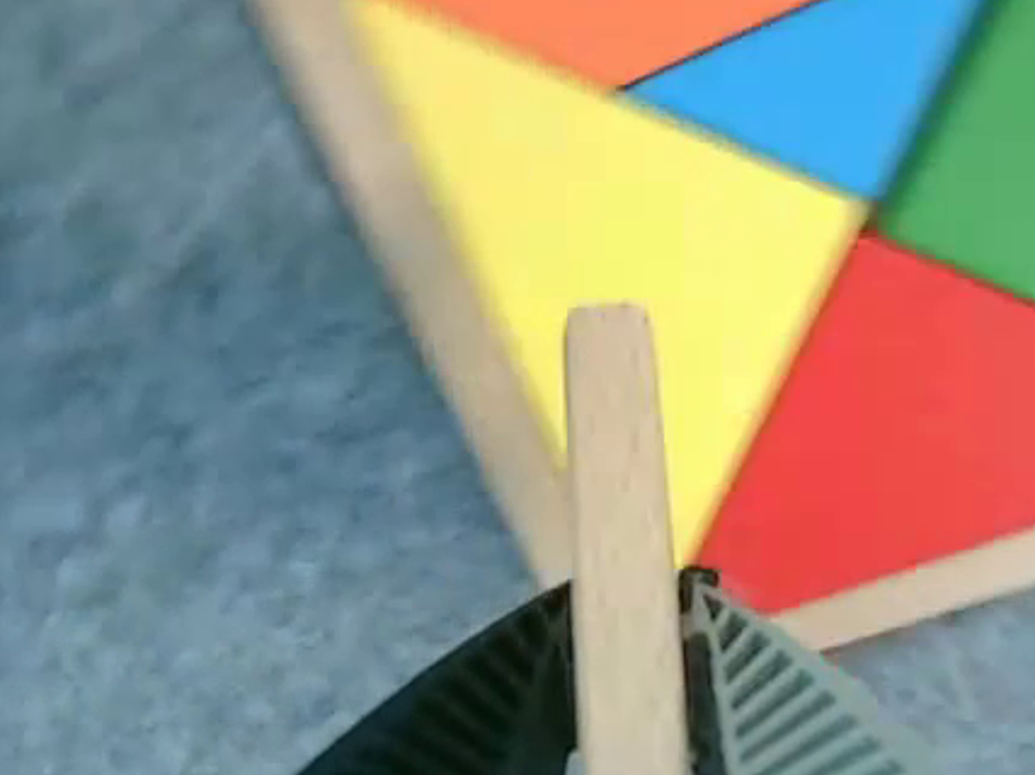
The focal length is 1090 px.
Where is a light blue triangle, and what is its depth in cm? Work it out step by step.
Position in the image: (825, 90)
Opposite edges: (819, 0), (893, 165)
Span in the image = √((893 - 819)² + (165 - 0)²) = 181 px
Real span ≈ 2.1 cm
Depth = focal length × real span / span in the image = 1090 × 2.1 / 181 = 12.6 cm
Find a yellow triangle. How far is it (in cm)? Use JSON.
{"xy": [578, 197], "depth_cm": 13.9}
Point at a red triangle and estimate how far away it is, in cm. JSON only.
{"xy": [944, 417], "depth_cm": 14.6}
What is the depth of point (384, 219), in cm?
14.2
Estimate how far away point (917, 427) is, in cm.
14.7
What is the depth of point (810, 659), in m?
0.108
